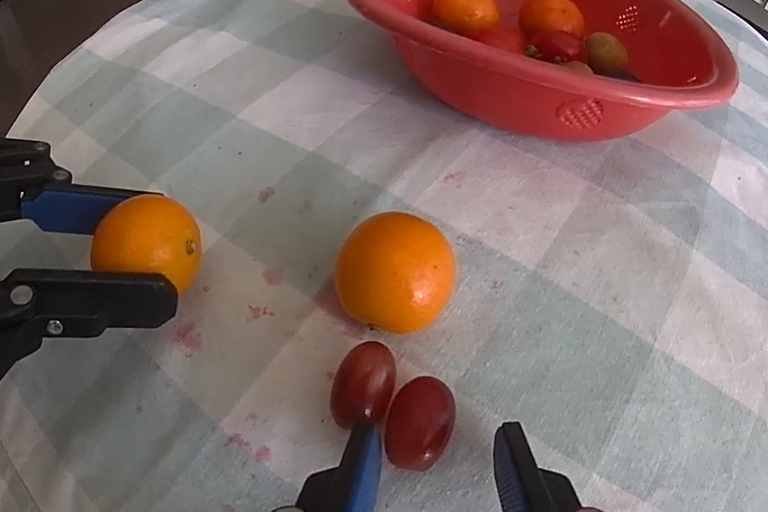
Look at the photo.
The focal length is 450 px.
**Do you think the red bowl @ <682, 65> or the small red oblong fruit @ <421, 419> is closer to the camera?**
Looks like the small red oblong fruit.

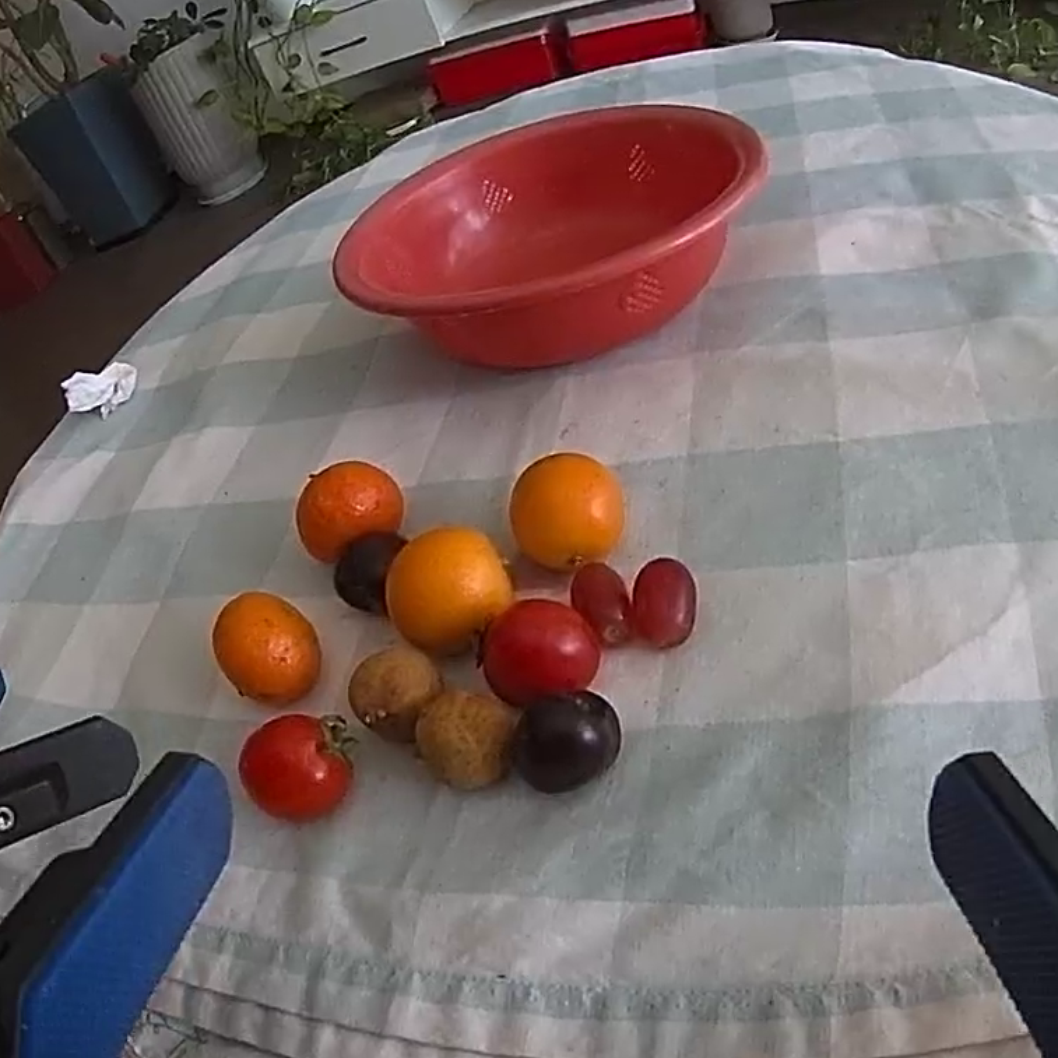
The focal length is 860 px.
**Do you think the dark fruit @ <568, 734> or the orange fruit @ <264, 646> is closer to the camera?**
Looks like the dark fruit.

